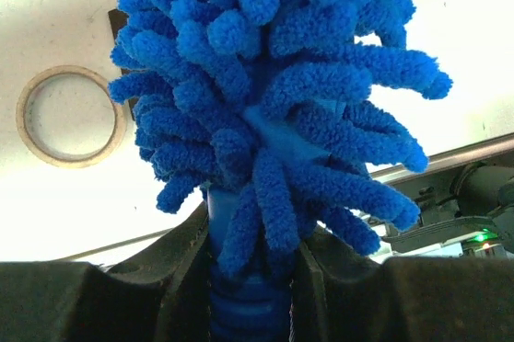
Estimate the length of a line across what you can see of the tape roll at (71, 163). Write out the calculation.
Real size: about 9.3 cm
Edge pixels: (42, 71), (95, 164)
Size in the image = sqrt((95 - 42)^2 + (164 - 71)^2) = 107 px
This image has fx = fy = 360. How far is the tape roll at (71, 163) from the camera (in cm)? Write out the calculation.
Depth = focal length * real size / size in the image = 360 * 9.3 / 107 = 31.3 cm
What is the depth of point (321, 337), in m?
0.062
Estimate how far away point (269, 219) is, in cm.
9.3
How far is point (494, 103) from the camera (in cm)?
36.4
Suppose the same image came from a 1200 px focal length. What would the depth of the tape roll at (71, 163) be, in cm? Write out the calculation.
Depth = focal length * real size / size in the image = 1200 * 9.3 / 107 = 104.3 cm
